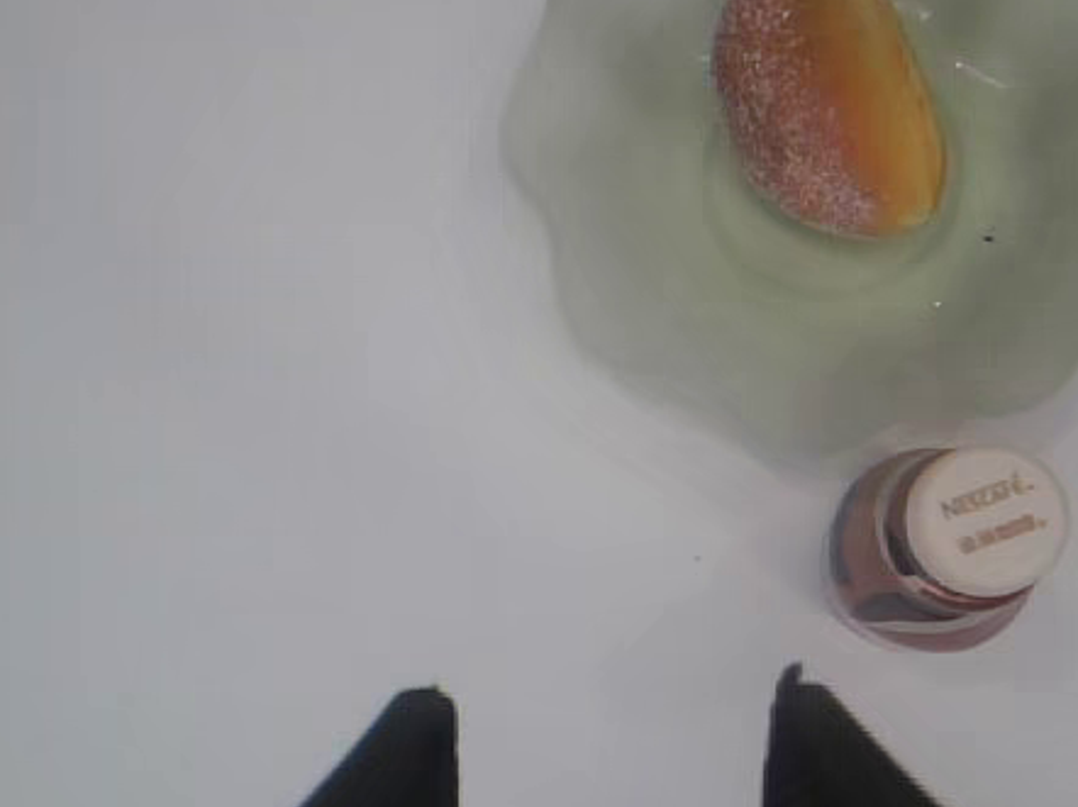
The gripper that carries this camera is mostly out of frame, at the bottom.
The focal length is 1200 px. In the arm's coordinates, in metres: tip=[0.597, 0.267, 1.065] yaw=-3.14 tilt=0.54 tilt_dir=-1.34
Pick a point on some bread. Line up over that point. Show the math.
Bread: at (825, 106)
Spot straight below the gripper: (712, 690)
Offset right in the image ≈ 0.038 m
Offset up in the image ≈ 0.182 m
Image right, in the arm's axes = (cos(yaw), sin(yaw)) = (cos(-3.14), sin(-3.14)) = (-1.000, -0.002)
Image up, in the arm's axes = (-sin(yaw), cos(yaw)) = (0.002, -1.000)
Move = offset right * image right + offset up * image up = 0.038 * (-1.000, -0.002) + 0.182 * (0.002, -1.000) = (-0.038, -0.182) m
New position = tip + move = (0.597, 0.267) + (-0.038, -0.182) = (0.559, 0.085) m
Length of the move = sqrt((-0.038)^2 + (-0.182)^2) = 0.186 m
Lined up already (within 0.02 m)? 0.186 >= 0.02, so no
